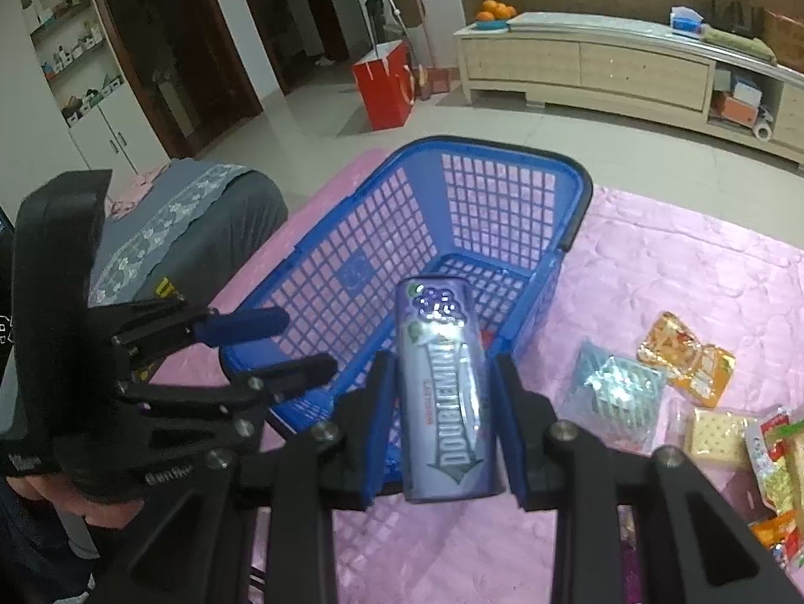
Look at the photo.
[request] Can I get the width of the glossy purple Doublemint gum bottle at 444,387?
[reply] about 2.8 centimetres
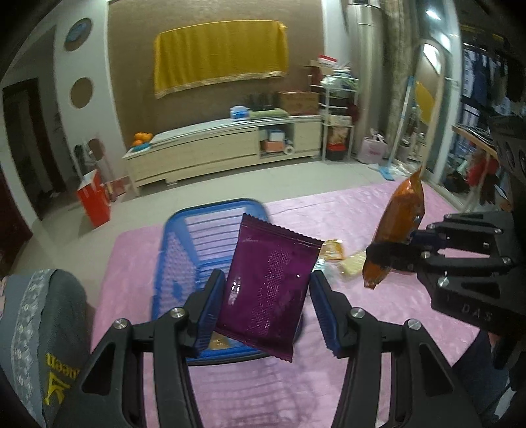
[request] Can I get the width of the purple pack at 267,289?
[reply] about 4.7 centimetres
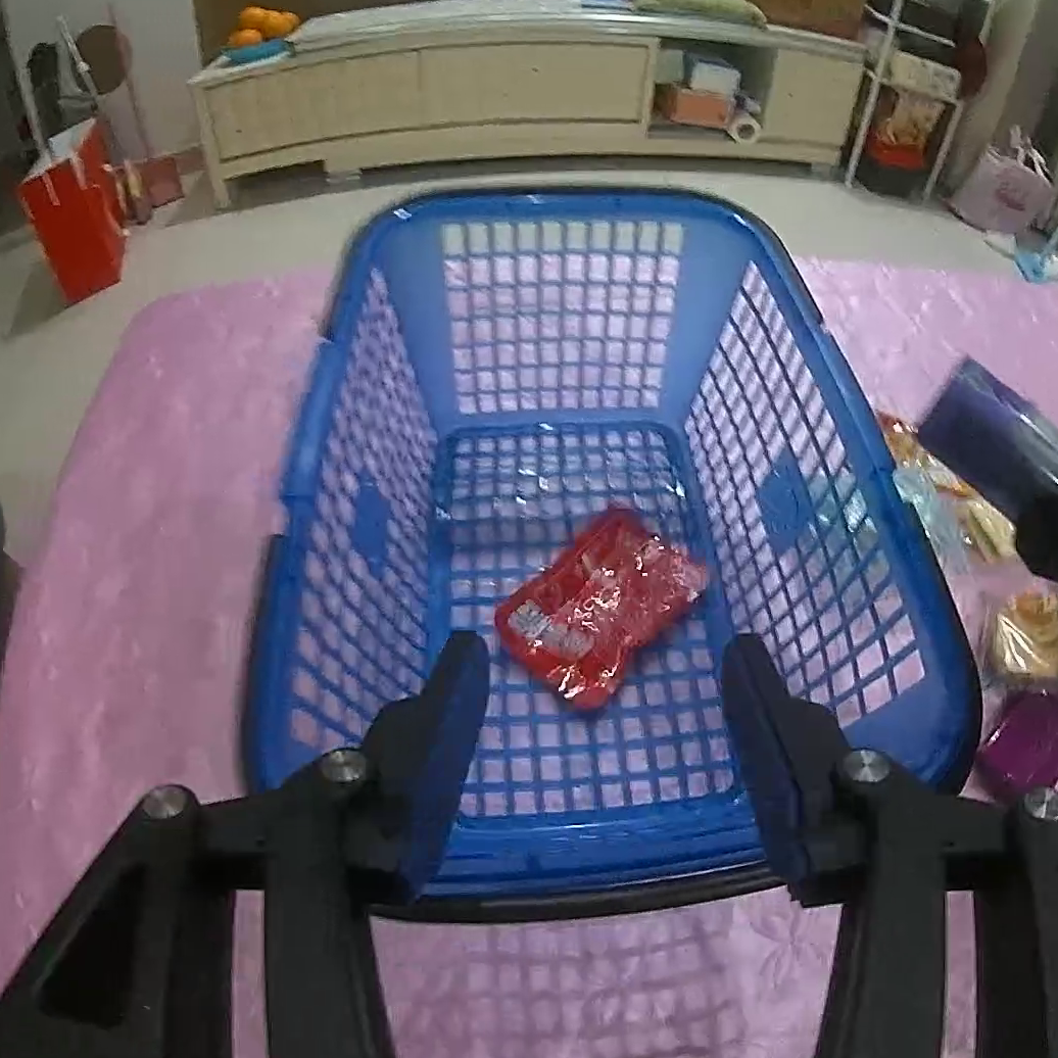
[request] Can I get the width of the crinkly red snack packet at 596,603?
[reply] about 5.6 centimetres
